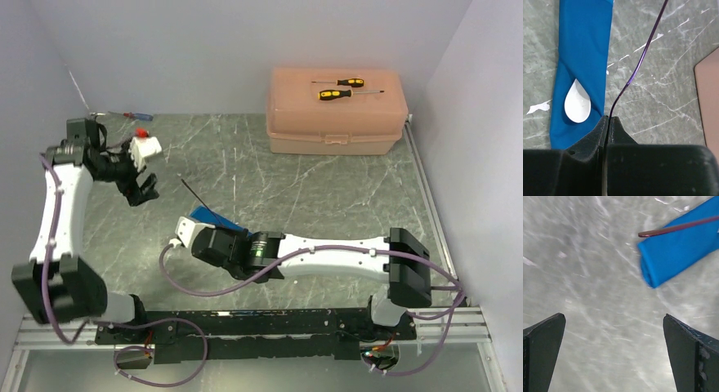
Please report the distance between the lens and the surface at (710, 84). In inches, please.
about 18.7 in
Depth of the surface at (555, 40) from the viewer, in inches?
about 10.5 in
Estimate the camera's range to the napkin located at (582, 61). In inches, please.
about 10.7 in
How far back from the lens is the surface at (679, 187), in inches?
about 1.2 in
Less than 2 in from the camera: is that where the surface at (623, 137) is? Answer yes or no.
no
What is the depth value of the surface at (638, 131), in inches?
about 15.9 in
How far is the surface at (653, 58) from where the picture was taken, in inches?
about 15.9 in
